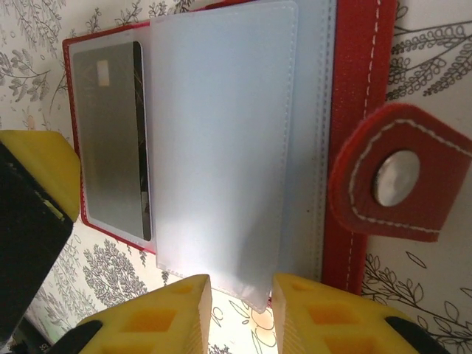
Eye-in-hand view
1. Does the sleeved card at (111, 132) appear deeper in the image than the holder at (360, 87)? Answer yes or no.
yes
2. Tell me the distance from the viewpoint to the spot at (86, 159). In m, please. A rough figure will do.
around 0.16 m
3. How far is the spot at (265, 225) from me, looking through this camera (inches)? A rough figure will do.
around 4 in
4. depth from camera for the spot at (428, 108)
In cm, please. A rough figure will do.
around 7 cm
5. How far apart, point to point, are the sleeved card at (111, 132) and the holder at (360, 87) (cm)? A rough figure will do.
around 11 cm
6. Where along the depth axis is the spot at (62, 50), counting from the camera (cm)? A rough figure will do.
around 17 cm
